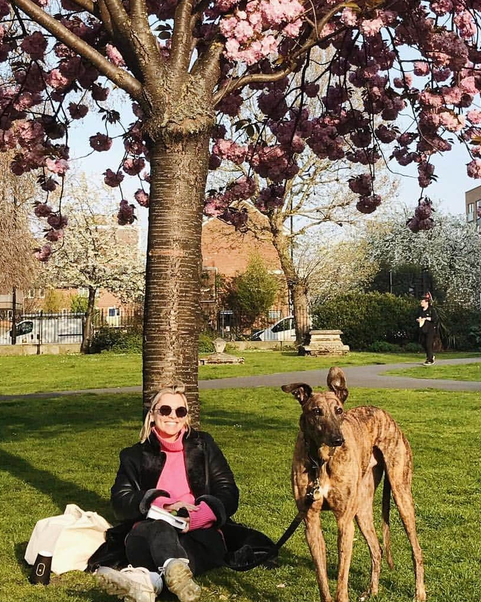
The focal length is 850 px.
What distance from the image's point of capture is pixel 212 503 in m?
5.27

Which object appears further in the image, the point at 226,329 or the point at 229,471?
the point at 226,329

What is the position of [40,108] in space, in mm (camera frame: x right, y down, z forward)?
(-2452, -2362, 10354)

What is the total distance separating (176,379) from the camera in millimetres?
6157

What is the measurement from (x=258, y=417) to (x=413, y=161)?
5.68 m

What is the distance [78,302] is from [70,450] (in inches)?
1936

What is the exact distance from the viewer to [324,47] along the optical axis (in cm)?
766

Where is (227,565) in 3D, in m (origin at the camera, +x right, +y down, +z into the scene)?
(-0.08, 1.64, 5.32)

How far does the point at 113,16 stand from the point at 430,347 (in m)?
18.8

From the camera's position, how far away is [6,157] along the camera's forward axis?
2005 centimetres

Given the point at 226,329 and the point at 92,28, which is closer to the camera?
the point at 92,28

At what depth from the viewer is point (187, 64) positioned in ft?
20.9

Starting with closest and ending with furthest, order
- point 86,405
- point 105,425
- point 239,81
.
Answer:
point 239,81 < point 105,425 < point 86,405

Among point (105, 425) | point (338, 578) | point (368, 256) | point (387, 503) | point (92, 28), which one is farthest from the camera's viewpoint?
point (368, 256)

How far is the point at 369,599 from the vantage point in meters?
4.77

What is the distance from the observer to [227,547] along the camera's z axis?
5556 mm

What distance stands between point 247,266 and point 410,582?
39937 millimetres

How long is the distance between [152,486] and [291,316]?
116 ft

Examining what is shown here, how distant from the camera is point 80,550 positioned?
567 cm

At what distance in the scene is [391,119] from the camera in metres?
8.63

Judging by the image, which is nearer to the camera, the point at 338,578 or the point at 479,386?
the point at 338,578

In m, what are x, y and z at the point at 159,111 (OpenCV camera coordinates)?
(-0.59, -1.39, 6.18)

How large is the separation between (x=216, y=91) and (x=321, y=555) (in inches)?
152
